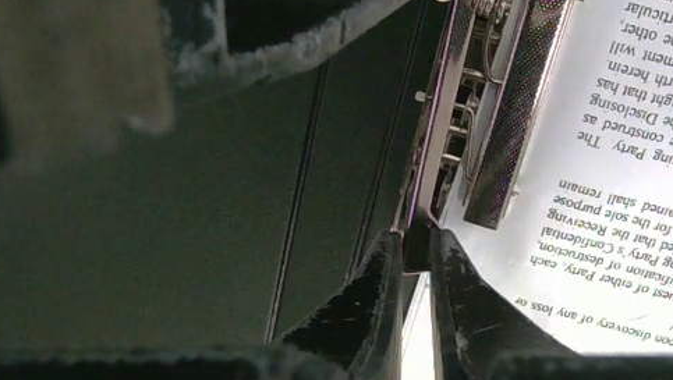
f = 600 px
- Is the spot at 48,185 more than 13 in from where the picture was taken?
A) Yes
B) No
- B
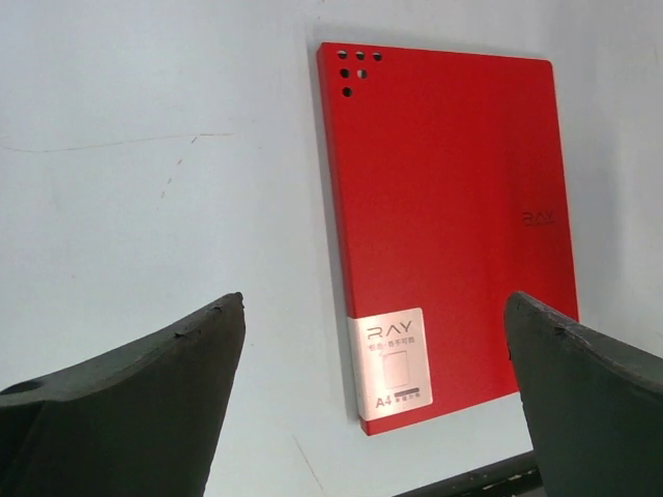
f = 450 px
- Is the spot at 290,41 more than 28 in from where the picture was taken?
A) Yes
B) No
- B
